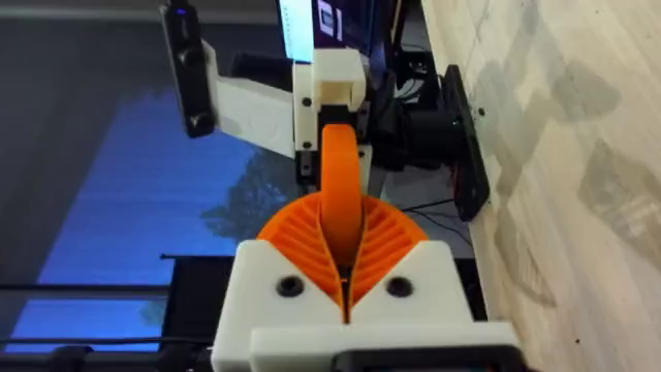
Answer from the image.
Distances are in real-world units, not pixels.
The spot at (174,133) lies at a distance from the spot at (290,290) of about 98.1 inches.
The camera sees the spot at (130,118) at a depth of 96.0 inches.
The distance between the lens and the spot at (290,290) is 5.5 inches.
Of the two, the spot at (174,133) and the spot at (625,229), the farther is the spot at (174,133).
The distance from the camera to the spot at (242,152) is 93.1 inches.
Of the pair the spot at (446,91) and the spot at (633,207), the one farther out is the spot at (446,91).
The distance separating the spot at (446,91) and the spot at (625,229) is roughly 12.7 inches.
